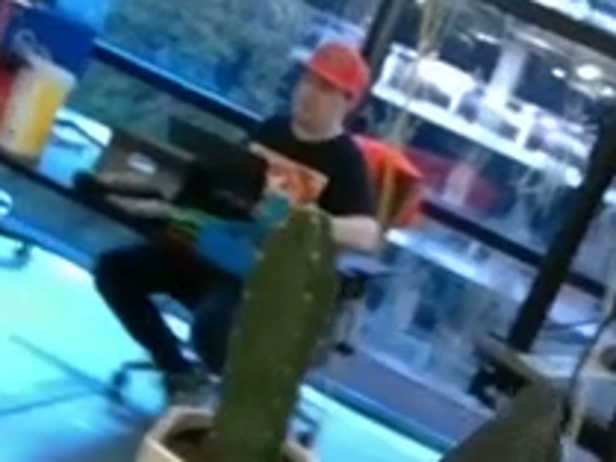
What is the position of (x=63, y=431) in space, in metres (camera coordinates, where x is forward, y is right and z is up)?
(3.034, -0.676, -0.584)

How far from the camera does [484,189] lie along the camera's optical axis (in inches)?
142.33

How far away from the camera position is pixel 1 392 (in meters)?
3.156

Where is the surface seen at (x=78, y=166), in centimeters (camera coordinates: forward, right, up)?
(256.9, -53.3, 15.7)

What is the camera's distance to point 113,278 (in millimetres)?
3393

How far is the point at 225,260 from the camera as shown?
2349 mm

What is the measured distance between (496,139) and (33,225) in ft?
6.327

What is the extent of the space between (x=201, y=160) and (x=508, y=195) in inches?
54.60

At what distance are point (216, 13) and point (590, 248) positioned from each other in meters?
2.635

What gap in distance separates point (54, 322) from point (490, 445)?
381.5cm

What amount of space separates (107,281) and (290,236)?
269.7 cm

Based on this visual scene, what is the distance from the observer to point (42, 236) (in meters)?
4.267

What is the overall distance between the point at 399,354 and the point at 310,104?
111.8cm

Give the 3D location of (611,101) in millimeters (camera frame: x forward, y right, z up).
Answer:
(3414, 1116, 488)

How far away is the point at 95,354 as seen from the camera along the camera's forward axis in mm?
3645

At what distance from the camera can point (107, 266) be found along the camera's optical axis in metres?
3.392

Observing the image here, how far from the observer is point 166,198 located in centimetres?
255.3

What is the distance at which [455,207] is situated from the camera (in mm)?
3661
